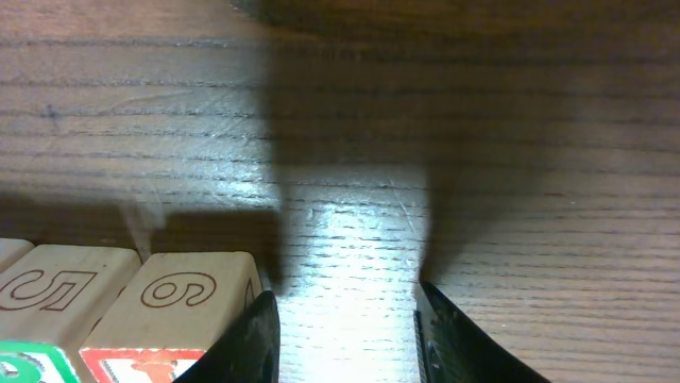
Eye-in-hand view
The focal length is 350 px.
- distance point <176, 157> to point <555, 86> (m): 0.083
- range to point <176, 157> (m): 0.081
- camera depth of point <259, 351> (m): 0.077
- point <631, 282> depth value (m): 0.091
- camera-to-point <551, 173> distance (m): 0.078
